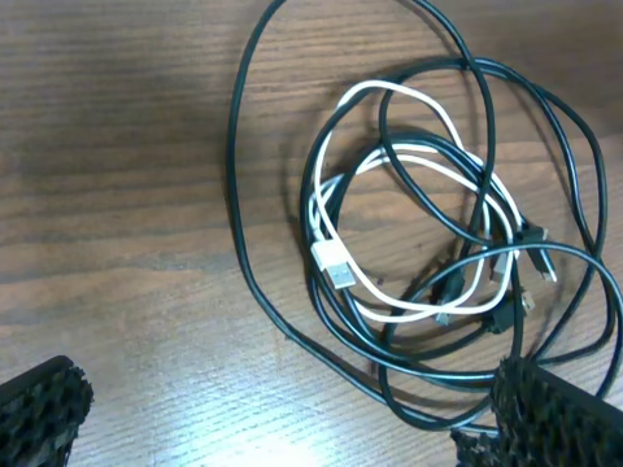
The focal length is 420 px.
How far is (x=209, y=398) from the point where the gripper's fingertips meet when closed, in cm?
12.6

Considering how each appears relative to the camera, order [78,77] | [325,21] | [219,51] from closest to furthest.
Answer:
[78,77] < [219,51] < [325,21]

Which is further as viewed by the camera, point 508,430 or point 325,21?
point 325,21

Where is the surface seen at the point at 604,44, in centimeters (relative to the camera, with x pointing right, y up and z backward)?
(22.7, 14.7, -33.6)

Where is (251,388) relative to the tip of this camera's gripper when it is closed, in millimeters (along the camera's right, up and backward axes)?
(-25, -44, -116)

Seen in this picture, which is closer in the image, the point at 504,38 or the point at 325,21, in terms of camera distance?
the point at 325,21

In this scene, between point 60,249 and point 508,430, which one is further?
point 60,249

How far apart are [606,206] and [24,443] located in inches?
13.96

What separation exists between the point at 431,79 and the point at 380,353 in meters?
0.175

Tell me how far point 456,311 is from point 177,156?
0.579ft

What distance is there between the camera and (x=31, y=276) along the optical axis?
0.603 ft

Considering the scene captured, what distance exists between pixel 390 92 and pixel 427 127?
0.034 meters

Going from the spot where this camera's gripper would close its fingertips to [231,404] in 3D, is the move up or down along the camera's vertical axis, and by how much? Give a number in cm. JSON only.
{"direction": "down", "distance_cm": 5.1}

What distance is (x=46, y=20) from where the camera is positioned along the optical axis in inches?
7.89

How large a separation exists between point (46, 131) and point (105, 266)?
0.071 m

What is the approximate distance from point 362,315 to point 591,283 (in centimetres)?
17.6

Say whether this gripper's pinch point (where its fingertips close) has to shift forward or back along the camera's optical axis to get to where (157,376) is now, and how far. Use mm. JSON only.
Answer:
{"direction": "forward", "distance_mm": 101}

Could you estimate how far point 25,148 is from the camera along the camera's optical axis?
19.0 centimetres

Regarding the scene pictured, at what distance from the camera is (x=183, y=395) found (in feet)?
0.654

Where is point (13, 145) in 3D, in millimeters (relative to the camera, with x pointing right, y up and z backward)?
(-139, 41, -188)

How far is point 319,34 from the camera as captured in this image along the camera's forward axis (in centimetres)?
25.2

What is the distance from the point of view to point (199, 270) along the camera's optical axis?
20.9cm

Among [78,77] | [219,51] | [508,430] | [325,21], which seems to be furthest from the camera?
[325,21]

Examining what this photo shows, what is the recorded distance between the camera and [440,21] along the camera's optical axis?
0.910 ft

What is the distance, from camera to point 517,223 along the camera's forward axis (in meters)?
0.274

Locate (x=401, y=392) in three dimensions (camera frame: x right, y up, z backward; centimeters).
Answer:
(5.0, -8.9, -23.9)

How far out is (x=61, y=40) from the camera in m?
0.201
